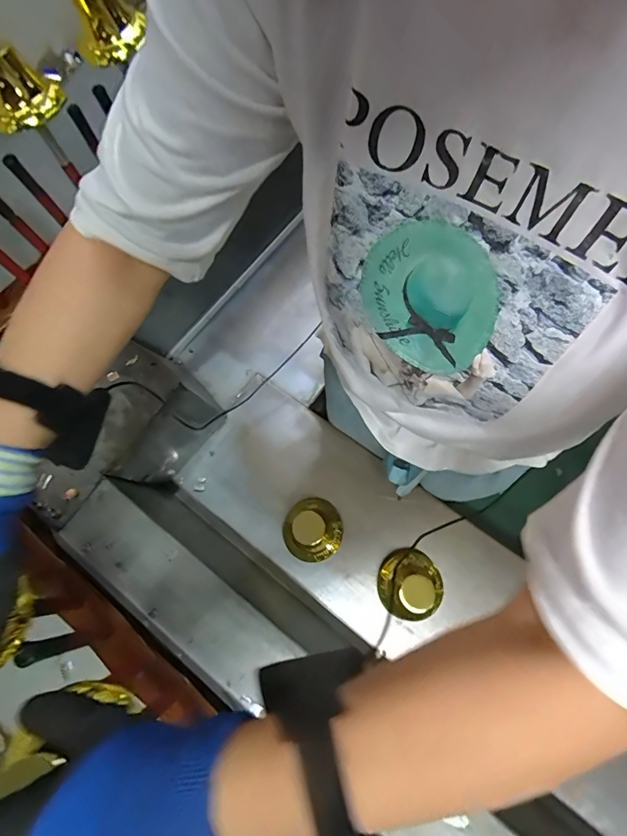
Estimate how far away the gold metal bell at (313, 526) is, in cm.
66.4
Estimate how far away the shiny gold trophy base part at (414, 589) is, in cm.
62.1
